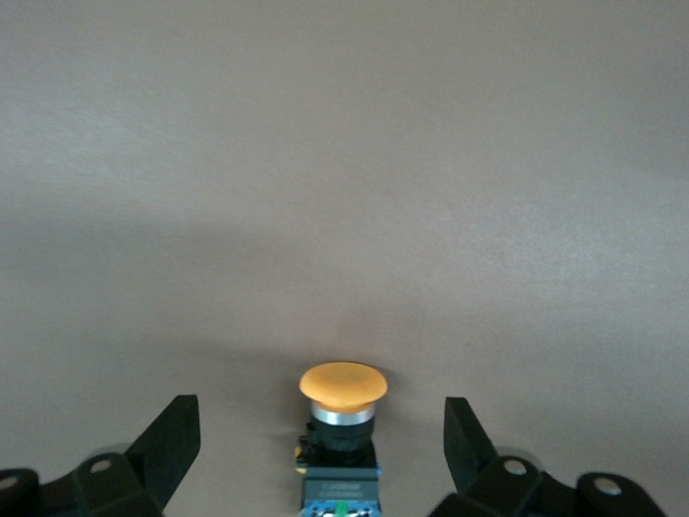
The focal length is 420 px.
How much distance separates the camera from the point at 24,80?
0.641 feet

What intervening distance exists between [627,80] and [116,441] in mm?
306

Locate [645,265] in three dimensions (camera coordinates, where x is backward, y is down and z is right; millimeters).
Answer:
(-204, 1, 147)

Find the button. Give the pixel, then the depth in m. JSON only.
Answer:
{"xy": [341, 430], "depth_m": 0.179}

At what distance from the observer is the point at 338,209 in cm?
20.1

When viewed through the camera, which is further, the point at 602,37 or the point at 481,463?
the point at 602,37

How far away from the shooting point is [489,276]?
8.01 inches

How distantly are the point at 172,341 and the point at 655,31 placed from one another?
0.907 ft

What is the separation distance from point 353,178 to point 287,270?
0.179 feet

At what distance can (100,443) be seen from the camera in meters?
0.206

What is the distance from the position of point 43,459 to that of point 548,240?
272 mm

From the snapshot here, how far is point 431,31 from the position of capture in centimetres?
19.7

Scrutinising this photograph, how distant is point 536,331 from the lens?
0.673 ft

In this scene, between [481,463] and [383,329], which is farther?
[383,329]

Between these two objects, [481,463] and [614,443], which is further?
[614,443]

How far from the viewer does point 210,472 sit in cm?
20.7

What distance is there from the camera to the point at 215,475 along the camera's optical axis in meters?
0.207

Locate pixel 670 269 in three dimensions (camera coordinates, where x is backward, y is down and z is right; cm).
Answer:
(-20.5, 0.3, 16.0)
